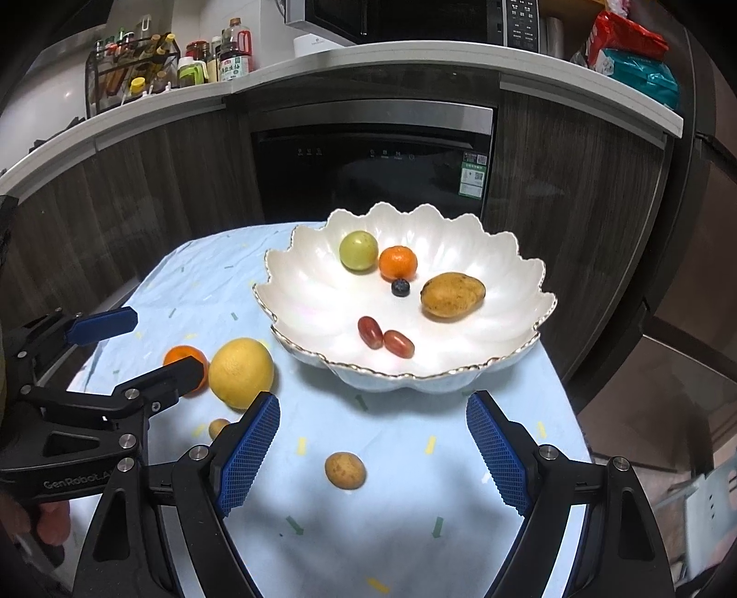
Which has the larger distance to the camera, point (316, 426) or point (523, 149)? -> point (523, 149)
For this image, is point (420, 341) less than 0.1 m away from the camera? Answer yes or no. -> No.
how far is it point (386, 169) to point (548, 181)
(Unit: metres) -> 0.311
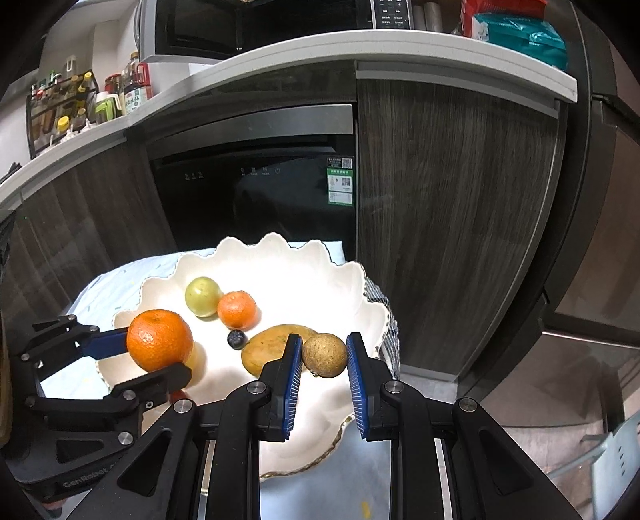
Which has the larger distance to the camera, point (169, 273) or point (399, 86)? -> point (169, 273)
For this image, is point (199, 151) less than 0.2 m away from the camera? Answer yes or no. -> No.
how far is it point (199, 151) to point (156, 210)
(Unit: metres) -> 0.312
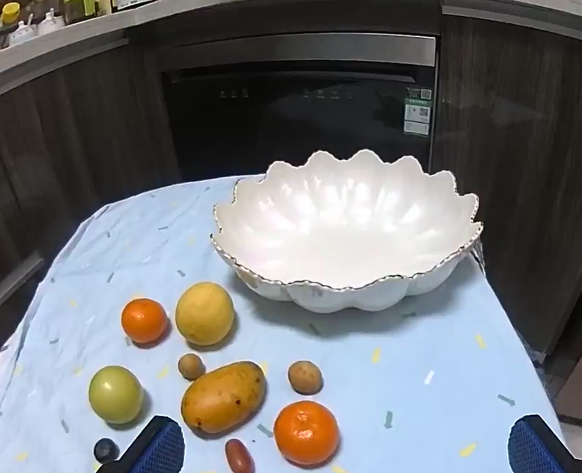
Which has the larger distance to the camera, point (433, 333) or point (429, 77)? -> point (429, 77)
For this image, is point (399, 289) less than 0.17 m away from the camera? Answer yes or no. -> No.
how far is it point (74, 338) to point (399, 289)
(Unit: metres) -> 0.344
